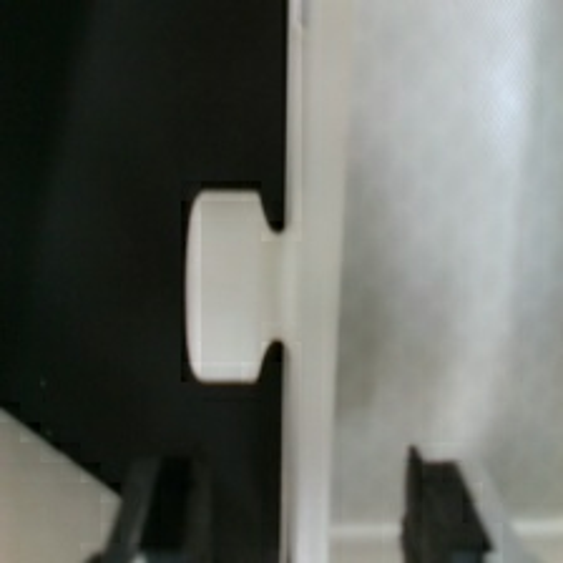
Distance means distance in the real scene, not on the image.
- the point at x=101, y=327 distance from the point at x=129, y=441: 1.9 cm
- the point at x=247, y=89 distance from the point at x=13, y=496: 7.5 cm
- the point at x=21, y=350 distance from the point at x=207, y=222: 6.0 cm
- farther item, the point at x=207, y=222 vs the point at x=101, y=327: the point at x=101, y=327
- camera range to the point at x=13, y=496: 9.1 cm
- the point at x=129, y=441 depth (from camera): 10.2 cm
